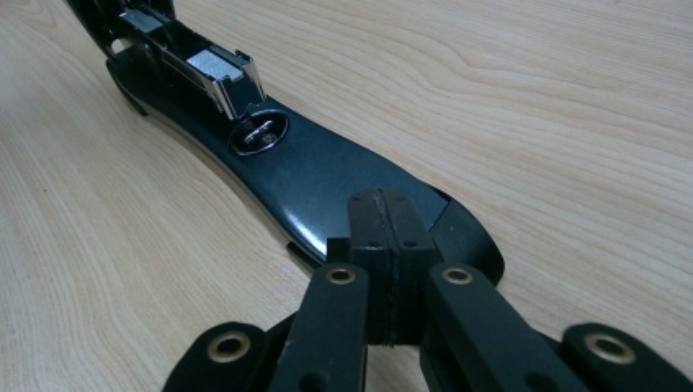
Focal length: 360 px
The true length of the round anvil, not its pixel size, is 3 centimeters.
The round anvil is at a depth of 15 centimeters.
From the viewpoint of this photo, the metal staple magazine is 14 centimeters away.
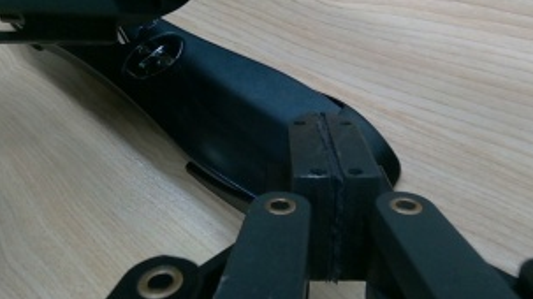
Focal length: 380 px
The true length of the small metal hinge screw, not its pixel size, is 3 centimeters.
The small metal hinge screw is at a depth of 16 centimeters.
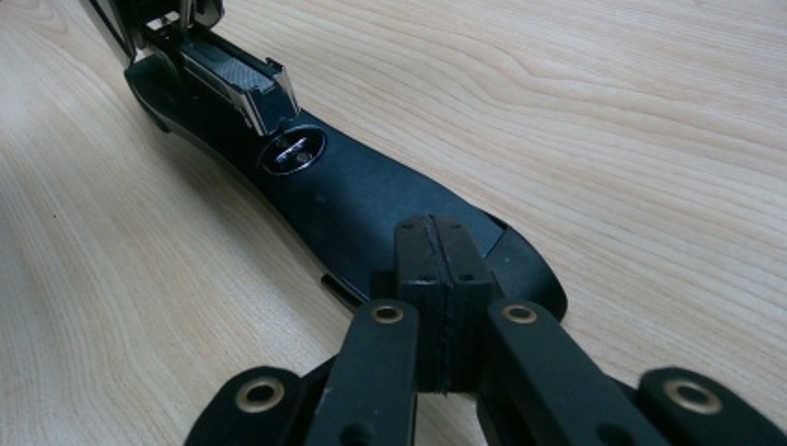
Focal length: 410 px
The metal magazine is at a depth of 14 centimeters.
